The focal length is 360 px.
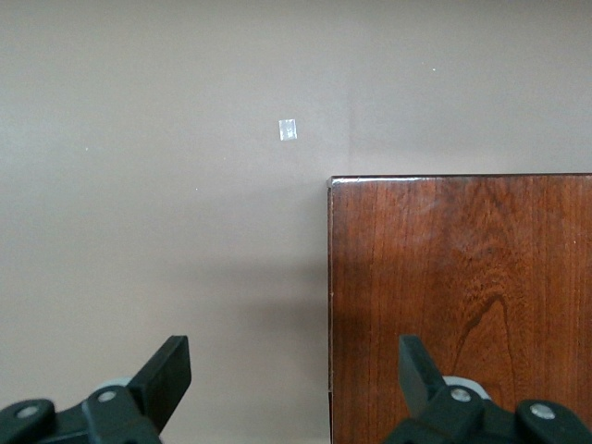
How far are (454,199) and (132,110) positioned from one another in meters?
0.48

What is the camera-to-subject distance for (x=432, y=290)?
0.34 metres

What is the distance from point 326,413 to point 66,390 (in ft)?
1.44

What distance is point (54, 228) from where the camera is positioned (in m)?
0.57

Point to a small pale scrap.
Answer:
[289,130]

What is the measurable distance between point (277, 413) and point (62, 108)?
591 mm

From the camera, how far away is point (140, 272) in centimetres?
57.2

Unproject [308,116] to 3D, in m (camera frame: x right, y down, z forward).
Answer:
(0.014, -0.164, 0.533)

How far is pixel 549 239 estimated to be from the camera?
0.33 meters

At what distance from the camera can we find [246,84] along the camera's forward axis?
0.53 m

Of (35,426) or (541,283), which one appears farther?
(541,283)

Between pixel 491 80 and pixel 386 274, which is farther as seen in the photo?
pixel 491 80

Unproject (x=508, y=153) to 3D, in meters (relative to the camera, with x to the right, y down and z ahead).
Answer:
(0.309, -0.108, 0.525)

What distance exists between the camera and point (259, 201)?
0.55 metres

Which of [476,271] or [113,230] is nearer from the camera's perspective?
[476,271]

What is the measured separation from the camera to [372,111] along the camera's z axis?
0.53 metres

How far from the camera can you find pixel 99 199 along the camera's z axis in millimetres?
562

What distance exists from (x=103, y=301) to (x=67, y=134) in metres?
0.27
